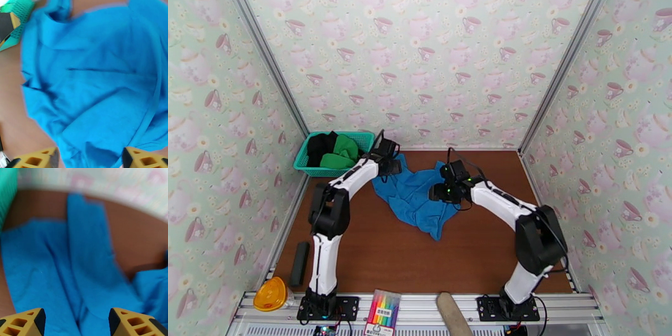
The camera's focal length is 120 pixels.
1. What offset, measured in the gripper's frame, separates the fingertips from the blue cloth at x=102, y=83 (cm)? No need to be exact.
right: 1; up: 1; forward: 12
